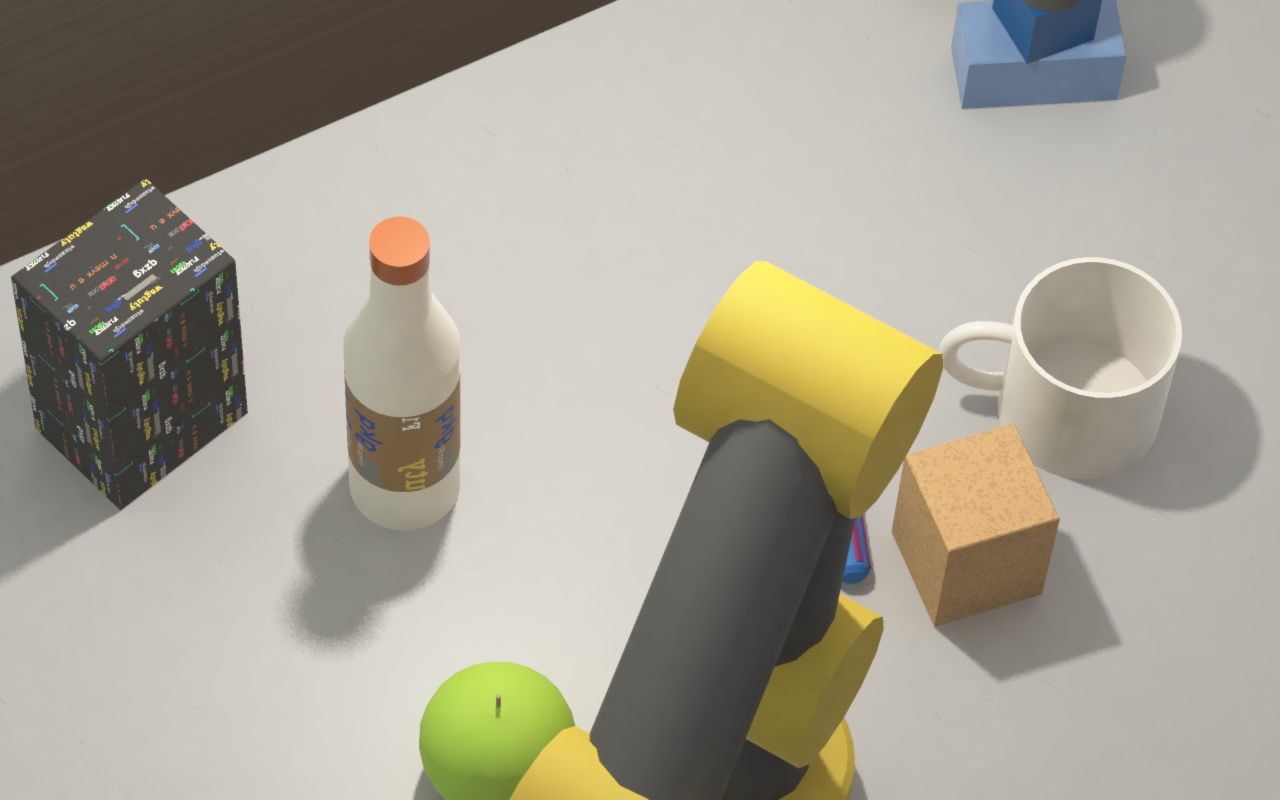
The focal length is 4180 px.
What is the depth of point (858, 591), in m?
2.235
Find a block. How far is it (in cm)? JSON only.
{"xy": [1038, 81], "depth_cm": 239.2}
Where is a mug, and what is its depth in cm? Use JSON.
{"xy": [1081, 365], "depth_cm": 231.3}
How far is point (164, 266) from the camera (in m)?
2.150
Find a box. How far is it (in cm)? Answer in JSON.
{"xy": [132, 342], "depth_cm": 213.1}
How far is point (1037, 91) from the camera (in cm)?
240.0
